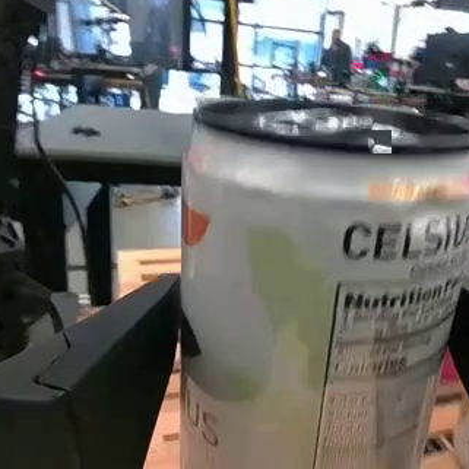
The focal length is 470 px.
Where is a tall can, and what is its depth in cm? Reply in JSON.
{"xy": [330, 186], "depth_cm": 6.9}
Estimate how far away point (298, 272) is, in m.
0.07
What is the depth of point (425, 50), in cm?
451.2
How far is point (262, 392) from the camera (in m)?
0.08
